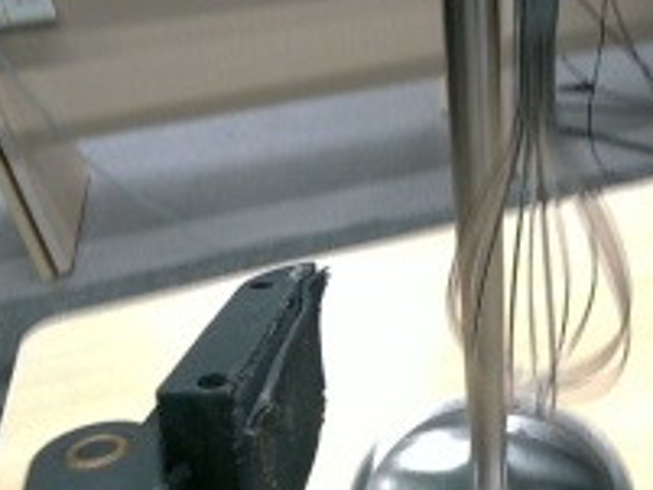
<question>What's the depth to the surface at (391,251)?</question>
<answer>0.58 m</answer>
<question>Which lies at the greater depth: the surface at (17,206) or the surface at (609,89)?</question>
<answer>the surface at (609,89)</answer>
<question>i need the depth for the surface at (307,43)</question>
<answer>1.60 m</answer>
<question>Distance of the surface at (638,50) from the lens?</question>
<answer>1.81 m</answer>
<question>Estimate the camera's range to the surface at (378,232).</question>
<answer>1.80 m</answer>
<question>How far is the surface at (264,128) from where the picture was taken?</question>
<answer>2.41 m</answer>
